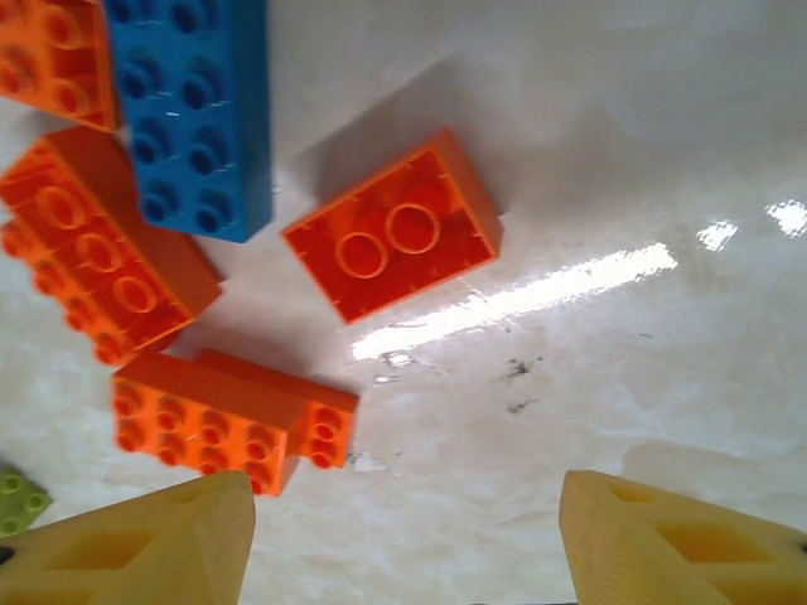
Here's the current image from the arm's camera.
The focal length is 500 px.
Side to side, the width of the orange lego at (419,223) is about 30 mm.
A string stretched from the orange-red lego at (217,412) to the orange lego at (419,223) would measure 92 mm.
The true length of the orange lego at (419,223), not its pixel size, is 50 mm.
